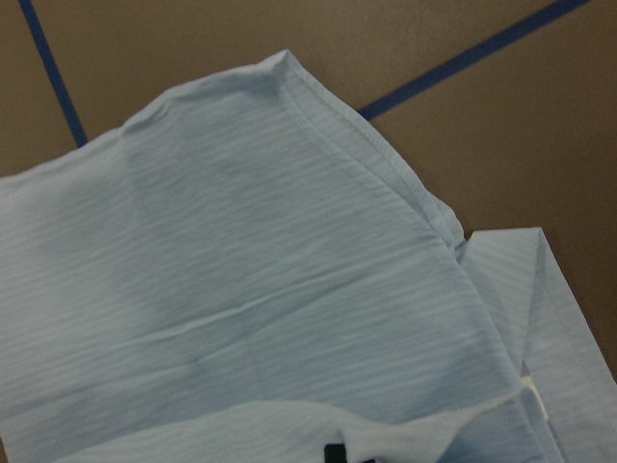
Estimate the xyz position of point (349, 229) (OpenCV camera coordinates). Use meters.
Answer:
(0.025, -0.001, 0.284)

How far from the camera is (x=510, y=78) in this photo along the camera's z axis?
27.4 cm

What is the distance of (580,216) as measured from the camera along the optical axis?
260 millimetres

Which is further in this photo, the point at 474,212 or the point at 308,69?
the point at 308,69

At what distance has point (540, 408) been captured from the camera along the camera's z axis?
0.840ft

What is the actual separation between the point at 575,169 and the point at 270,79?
0.199 metres

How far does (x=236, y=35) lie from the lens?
1.029 ft

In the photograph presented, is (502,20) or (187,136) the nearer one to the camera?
(502,20)

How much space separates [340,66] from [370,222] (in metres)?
0.107

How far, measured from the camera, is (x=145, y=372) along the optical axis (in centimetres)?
30.6

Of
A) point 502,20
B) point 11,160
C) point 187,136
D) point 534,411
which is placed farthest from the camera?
point 11,160

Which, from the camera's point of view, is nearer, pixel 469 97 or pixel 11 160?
pixel 469 97

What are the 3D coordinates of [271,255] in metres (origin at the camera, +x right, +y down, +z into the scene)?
(-0.025, 0.016, 0.293)

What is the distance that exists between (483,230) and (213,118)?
7.58 inches

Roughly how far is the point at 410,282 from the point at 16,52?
349mm

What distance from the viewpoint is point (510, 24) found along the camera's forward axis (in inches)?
10.88

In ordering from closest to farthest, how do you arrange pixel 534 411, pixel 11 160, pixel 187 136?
pixel 534 411 < pixel 187 136 < pixel 11 160

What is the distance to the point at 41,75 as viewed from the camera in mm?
344

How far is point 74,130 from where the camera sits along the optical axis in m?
0.334

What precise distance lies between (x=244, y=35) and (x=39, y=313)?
24.9 cm

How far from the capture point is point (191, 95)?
1.026 feet

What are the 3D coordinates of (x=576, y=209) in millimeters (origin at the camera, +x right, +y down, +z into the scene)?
(156, -12, 261)

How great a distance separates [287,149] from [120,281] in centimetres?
15.0
